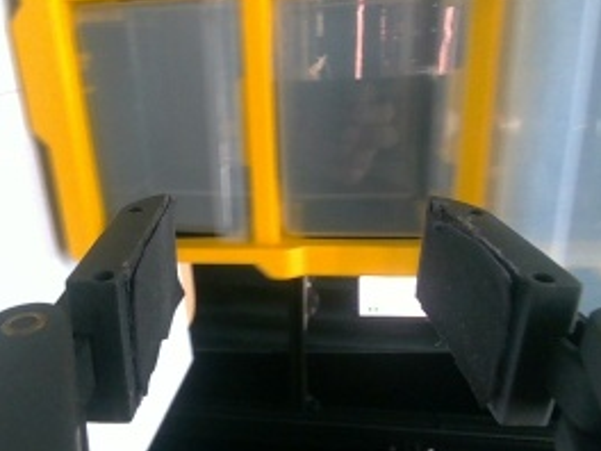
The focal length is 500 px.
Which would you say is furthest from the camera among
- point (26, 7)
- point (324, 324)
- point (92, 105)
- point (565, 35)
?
point (324, 324)

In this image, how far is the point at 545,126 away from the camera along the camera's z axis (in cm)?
20.0

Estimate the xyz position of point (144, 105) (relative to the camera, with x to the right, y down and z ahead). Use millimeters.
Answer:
(-76, -58, 234)

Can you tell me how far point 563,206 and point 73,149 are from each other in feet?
0.715

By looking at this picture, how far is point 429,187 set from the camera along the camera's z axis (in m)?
0.236

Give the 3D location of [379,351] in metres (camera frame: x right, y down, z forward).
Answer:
(0.199, 0.327, 1.304)

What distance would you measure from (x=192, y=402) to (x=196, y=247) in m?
1.134

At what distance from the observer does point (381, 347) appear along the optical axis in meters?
1.326

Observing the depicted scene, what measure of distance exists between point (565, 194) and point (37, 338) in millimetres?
202

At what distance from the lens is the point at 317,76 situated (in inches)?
8.78

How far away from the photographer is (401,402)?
4.232ft

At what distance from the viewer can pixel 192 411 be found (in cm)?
124.4

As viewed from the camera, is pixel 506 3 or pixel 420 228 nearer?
pixel 506 3

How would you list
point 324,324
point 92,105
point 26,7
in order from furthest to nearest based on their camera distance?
point 324,324 → point 92,105 → point 26,7

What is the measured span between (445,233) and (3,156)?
0.664ft

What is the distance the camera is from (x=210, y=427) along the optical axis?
1236 mm

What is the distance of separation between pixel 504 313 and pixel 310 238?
17.3 cm

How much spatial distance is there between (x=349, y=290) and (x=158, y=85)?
1410 mm

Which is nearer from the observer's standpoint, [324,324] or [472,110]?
[472,110]

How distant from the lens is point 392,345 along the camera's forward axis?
4.389 ft

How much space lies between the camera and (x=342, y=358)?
4.253 feet

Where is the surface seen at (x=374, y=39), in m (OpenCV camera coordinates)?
(0.031, -0.080, 0.217)
